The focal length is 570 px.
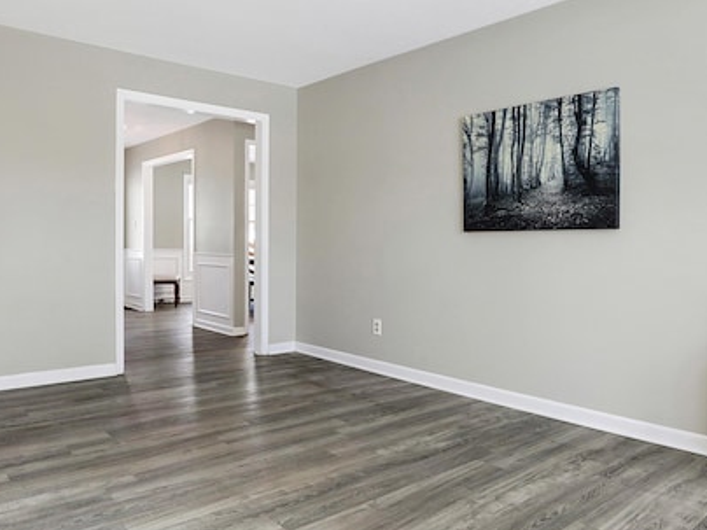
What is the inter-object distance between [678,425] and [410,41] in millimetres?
3003

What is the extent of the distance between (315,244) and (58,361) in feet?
7.76

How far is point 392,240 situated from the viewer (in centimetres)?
460

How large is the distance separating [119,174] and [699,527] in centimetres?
418

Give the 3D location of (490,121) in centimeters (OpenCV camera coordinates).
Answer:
(92, -97, 381)

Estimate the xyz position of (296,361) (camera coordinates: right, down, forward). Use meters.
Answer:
(-0.52, 0.86, 5.14)

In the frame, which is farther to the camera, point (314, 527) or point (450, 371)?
point (450, 371)

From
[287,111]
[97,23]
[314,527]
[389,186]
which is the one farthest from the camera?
[287,111]

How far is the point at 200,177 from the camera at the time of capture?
268 inches

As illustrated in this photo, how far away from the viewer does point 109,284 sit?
14.4 feet

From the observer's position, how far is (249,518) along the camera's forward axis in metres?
2.25

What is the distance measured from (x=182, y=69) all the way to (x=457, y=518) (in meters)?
4.03

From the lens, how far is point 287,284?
552 cm

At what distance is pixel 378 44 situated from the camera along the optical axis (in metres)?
4.25

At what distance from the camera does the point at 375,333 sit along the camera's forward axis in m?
4.78

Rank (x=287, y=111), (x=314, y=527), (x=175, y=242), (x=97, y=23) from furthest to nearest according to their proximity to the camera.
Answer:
(x=175, y=242) → (x=287, y=111) → (x=97, y=23) → (x=314, y=527)

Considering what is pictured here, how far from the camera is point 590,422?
3440 millimetres

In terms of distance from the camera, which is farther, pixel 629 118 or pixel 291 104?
pixel 291 104

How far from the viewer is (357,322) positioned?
4942 millimetres

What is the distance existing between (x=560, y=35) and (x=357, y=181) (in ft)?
6.54

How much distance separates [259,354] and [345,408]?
182 centimetres

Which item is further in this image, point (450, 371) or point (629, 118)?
point (450, 371)

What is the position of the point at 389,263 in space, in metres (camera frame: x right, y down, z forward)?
(0.28, -0.02, 4.64)
